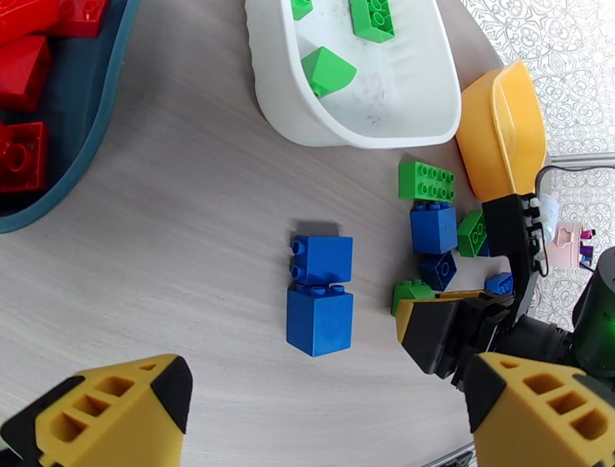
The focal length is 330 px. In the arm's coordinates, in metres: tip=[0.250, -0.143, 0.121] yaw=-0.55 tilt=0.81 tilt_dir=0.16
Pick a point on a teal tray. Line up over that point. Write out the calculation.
Teal tray: at (85, 147)
Where the gripper would land: (201, 310)
Error right in the picture ≈ -0.068 m
Error up in the picture ≈ 0.077 m
Picture right, in the arm's axes = (cos(yaw), sin(yaw)) = (cos(-0.55), sin(-0.55)) = (0.853, -0.523)
Picture up, in the arm's axes = (-sin(yaw), cos(yaw)) = (0.523, 0.853)
Move = error right · picture right + error up · picture up = -0.068 · (0.853, -0.523) + 0.077 · (0.523, 0.853) = (-0.018, 0.101) m
Goal = tip + move = (0.250, -0.143) + (-0.018, 0.101) = (0.232, -0.042) m
Length of the move = √((-0.018)² + 0.101²) = 0.103 m
Already lined up (within 0.02 m)? 0.103 ≥ 0.02, so no
